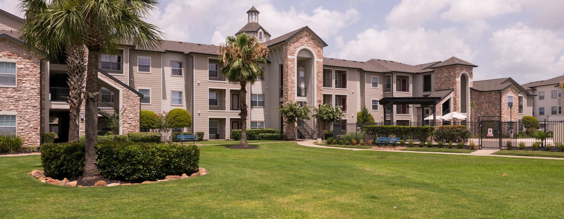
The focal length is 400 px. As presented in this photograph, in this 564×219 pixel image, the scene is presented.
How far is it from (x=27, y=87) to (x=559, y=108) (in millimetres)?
68395

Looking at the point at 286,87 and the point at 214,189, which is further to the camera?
the point at 286,87

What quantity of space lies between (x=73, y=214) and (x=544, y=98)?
72283 millimetres

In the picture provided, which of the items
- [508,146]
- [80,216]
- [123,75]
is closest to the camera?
[80,216]

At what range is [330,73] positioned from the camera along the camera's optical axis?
44142 mm

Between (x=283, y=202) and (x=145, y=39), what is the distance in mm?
6709

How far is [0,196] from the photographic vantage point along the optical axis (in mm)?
9443

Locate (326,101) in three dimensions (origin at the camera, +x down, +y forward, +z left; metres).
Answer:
(-0.91, 44.75, -5.03)

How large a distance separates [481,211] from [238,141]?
28.9 metres

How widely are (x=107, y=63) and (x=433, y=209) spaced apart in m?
32.2

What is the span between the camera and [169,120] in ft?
112

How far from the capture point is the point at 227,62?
2593 cm

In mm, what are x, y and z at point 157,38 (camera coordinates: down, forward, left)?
(-2218, 12367, 3863)

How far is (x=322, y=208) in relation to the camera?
8204mm

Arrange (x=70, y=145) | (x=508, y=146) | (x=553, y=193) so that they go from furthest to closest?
1. (x=508, y=146)
2. (x=70, y=145)
3. (x=553, y=193)

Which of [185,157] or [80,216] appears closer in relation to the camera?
[80,216]

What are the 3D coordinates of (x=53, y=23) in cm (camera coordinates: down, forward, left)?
(-236, 1091, 622)

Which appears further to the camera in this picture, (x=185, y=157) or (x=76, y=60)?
(x=76, y=60)

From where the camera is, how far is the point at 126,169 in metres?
11.5

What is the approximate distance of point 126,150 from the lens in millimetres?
11573

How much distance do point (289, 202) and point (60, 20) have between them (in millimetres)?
7802

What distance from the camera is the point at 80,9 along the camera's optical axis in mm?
11302

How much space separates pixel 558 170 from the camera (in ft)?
47.3
